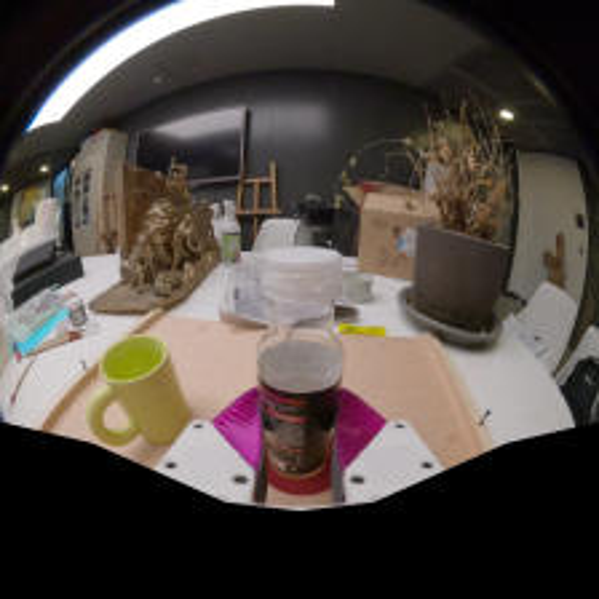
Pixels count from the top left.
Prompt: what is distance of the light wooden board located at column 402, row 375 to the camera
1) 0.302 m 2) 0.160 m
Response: 1

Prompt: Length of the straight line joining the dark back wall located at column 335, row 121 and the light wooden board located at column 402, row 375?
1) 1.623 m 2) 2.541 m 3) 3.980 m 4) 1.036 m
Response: 2

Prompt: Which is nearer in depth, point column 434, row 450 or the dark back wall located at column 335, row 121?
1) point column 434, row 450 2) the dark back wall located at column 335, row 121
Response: 1

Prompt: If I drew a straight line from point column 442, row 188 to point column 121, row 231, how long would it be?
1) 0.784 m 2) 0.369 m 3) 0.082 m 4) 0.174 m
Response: 1

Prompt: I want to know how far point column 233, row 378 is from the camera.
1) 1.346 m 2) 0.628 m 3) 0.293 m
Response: 3

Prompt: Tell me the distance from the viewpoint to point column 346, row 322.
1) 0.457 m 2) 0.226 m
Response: 1

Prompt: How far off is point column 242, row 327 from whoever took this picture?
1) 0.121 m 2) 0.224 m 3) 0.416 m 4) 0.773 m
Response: 3

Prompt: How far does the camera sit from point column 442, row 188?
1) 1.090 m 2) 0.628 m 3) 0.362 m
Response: 3

